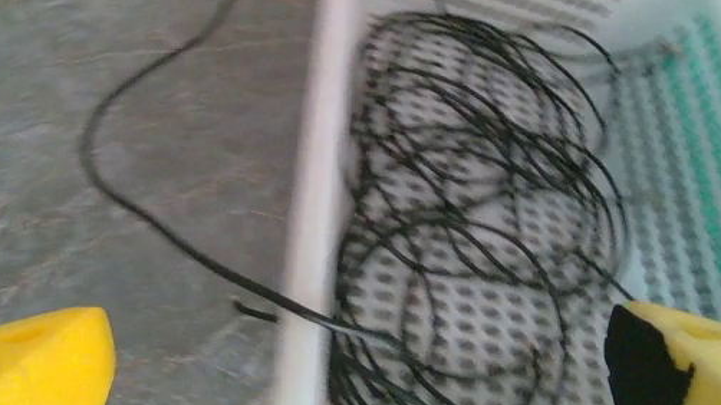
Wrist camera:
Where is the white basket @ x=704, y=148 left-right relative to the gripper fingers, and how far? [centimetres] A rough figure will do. Around 21 cm to the right.
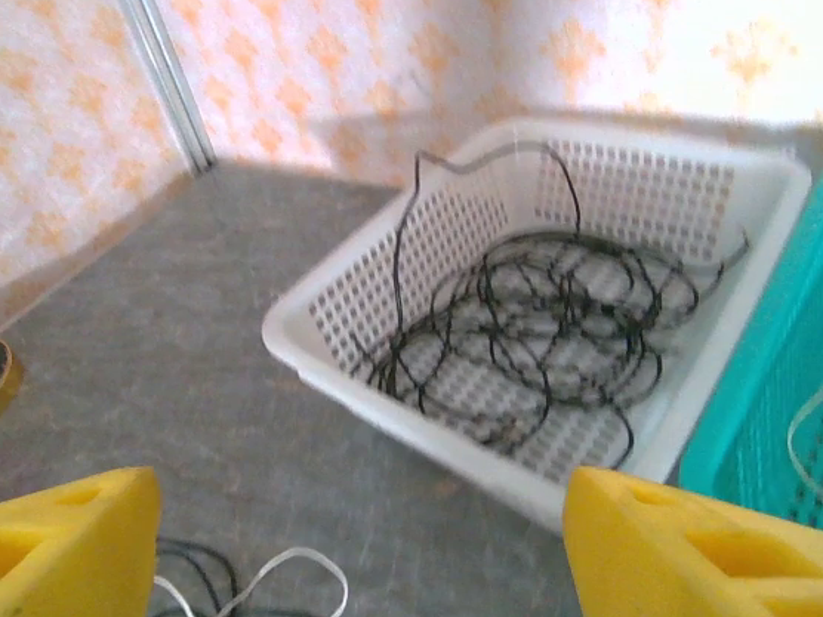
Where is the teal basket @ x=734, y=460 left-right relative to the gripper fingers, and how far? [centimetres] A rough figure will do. Around 18 cm to the right.
